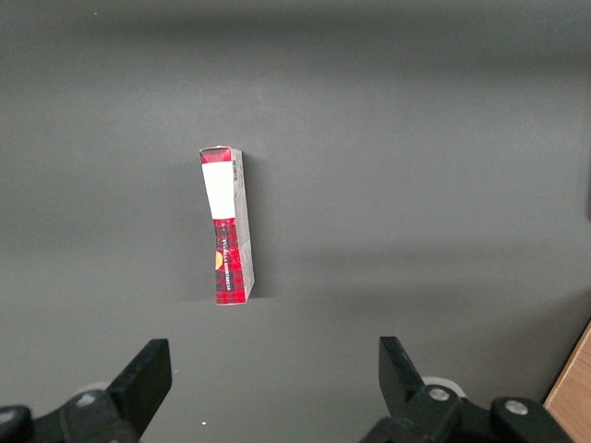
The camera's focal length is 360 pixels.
> With the gripper opened to 0.04 m, will the red-and-grey carton near (x=226, y=228) fit between the fingers? Reply YES or NO.
NO
> Report the longest visible dimension of the red-and-grey carton near (x=226, y=228). Measure in m.
0.213 m
> Camera-to-red-and-grey carton near (x=226, y=228) range? Measure in m.
0.472 m
